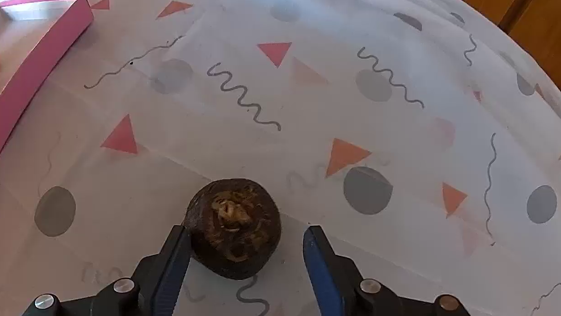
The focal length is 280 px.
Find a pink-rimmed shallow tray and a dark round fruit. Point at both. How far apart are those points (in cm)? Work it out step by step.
Pink-rimmed shallow tray: pixel (28, 33), depth ≈ 20.7 cm
Dark round fruit: pixel (233, 218), depth ≈ 12.1 cm
Gap across the image ≈ 27.5 cm
Depth gap = 20.7 - 12.1 = 8.6 cm
Total distance = √(gap across the image² + depth gap²) = √(27.5² + 8.6²) = 28.8 cm
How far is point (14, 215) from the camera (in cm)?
13.4
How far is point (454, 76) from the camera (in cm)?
17.6
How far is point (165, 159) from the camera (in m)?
0.159
